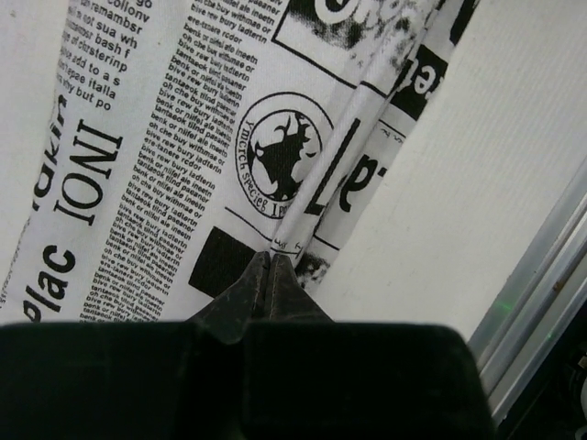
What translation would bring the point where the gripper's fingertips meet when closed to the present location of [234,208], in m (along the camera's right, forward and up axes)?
(-0.019, 0.016, 0.024)

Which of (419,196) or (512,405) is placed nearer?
(419,196)

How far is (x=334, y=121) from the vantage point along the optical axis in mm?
155

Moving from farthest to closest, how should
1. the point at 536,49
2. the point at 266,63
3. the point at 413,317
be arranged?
the point at 413,317 > the point at 536,49 > the point at 266,63

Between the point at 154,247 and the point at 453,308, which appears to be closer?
the point at 154,247

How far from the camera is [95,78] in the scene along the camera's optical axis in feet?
0.525

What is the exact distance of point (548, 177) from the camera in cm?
20.3

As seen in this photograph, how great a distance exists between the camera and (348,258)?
20.6 cm

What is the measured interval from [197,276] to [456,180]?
0.148m

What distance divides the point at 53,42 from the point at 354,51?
13.6 cm

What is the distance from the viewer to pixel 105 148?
167mm

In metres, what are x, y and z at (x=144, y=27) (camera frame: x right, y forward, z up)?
(-0.062, 0.155, 0.085)

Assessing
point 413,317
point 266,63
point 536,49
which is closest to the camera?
point 266,63

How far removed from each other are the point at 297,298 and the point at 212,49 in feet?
0.388

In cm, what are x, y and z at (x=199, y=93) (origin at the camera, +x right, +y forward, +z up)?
(-3.9, 16.0, 5.8)

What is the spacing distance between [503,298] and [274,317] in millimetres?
201

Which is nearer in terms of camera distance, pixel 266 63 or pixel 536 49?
pixel 266 63

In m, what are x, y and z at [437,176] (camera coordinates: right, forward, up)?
(0.083, 0.197, 0.026)

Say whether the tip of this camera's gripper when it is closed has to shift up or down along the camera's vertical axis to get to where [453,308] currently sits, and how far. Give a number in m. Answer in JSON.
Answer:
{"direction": "down", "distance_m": 0.036}

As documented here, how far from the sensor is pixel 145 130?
0.165 meters

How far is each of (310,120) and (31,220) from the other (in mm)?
146

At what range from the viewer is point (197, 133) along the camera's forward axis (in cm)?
16.3

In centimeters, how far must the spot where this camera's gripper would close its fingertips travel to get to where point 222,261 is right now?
3.3

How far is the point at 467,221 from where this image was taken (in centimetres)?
20.7

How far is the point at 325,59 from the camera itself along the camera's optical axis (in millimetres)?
152

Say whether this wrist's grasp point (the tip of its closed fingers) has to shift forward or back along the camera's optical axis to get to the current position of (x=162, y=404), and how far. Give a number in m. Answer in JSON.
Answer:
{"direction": "back", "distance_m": 0.116}

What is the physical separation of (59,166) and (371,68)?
0.150 meters
